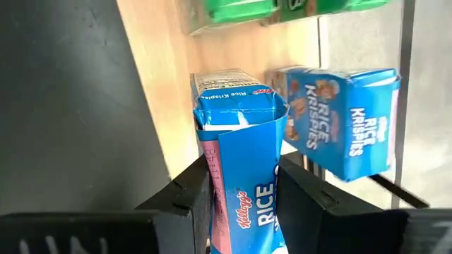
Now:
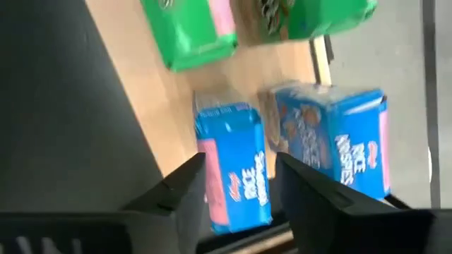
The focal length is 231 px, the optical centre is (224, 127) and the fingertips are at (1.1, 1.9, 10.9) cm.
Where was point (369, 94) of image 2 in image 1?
[386, 71]
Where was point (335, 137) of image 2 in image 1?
[350, 110]
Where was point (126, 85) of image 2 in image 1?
[134, 47]
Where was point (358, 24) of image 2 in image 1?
[385, 3]
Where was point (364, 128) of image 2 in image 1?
[378, 104]
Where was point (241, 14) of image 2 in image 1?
out of view
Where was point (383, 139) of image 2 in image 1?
[393, 116]
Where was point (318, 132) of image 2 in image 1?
[332, 106]
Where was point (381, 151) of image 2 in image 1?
[390, 127]
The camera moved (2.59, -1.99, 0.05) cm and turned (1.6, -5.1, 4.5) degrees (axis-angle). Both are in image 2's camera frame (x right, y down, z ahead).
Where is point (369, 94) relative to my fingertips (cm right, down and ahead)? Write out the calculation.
Same point in image 1: (386, 71)
Lens distortion: small
Without the rotation = (386, 71) rotated by (-1.6, 5.1, -4.5) degrees = (412, 60)
Shift in x = 412 - 369 = 43 px
Pixels from centre = 412 - 224 = 188 px
Depth = (focal length * move right - pixels from centre * move ahead) / shift = (231 * 2.59 - 188 * 0.05) / 43 = (598.29 - 9.4) / 43 = 588.89 / 43 = 13.7 cm
Right of the camera = (x - centre x) * depth / focal length = (369 - 224) * 13.7 / 231 = 8.6 cm
Down from the camera = (y - centre y) * depth / focal length = (94 - 127) * 13.7 / 231 = -2.0 cm
From the fingertips = (right, down, depth) - fingertips = (8.6, -2.0, 13.7) - (1.1, 1.9, 10.9) = (7.5, -3.9, 2.8) cm
Would closing now pinch that exact spot? no
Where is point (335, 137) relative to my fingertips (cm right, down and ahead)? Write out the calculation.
Same point in image 1: (350, 110)
Lens distortion: small
Without the rotation = (350, 110) rotated by (-1.6, 5.1, -4.5) degrees = (376, 105)
Shift in x = 376 - 335 = 41 px
Pixels from centre = 376 - 224 = 152 px
Depth = (focal length * move right - pixels from centre * move ahead) / shift = (231 * 2.59 - 152 * 0.05) / 41 = (598.29 - 7.6) / 41 = 590.69 / 41 = 14.4 cm
Right of the camera = (x - centre x) * depth / focal length = (335 - 224) * 14.4 / 231 = 6.9 cm
Down from the camera = (y - centre y) * depth / focal length = (137 - 127) * 14.4 / 231 = 0.6 cm
From the fingertips = (right, down, depth) - fingertips = (6.9, 0.6, 14.4) - (1.1, 1.9, 10.9) = (5.8, -1.3, 3.5) cm
Would closing now pinch that exact spot? no
